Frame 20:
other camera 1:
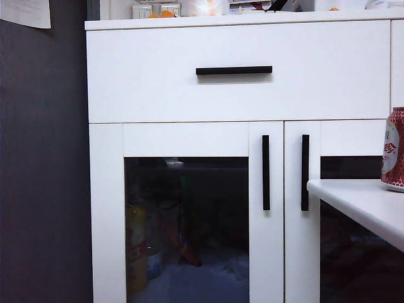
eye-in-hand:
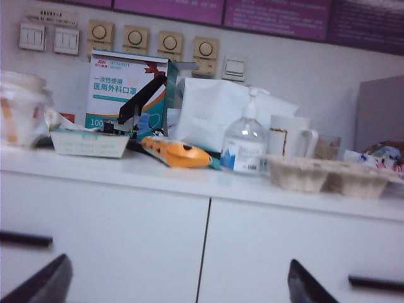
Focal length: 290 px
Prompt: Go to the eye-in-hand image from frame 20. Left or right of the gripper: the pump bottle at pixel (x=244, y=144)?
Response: right

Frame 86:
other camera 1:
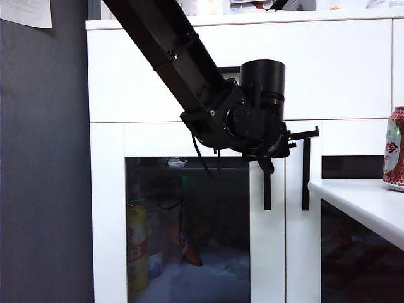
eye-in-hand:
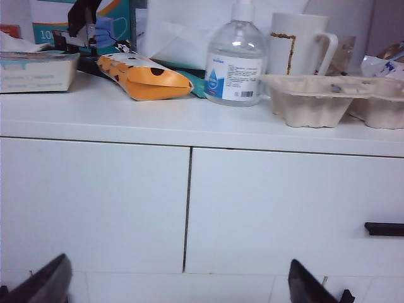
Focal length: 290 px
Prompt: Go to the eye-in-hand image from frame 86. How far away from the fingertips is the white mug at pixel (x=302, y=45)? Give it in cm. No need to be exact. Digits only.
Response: 40

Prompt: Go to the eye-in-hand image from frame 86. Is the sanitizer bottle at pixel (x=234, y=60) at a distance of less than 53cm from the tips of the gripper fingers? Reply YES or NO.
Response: YES

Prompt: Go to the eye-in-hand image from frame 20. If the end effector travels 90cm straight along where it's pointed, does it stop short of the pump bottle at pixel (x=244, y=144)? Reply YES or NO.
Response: NO

